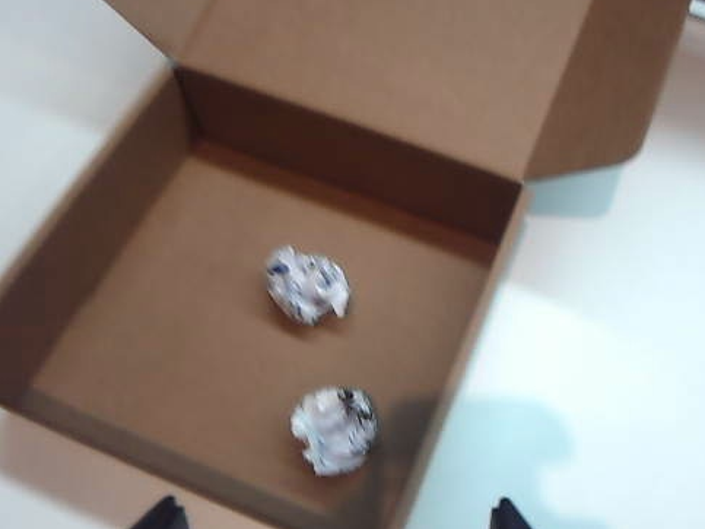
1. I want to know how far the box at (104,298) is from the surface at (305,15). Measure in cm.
18.5 cm
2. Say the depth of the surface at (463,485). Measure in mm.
314 mm
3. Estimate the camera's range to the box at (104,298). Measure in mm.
365 mm
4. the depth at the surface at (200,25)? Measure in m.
0.365 m
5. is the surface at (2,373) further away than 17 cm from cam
yes
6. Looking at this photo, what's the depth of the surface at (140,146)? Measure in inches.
14.1 in
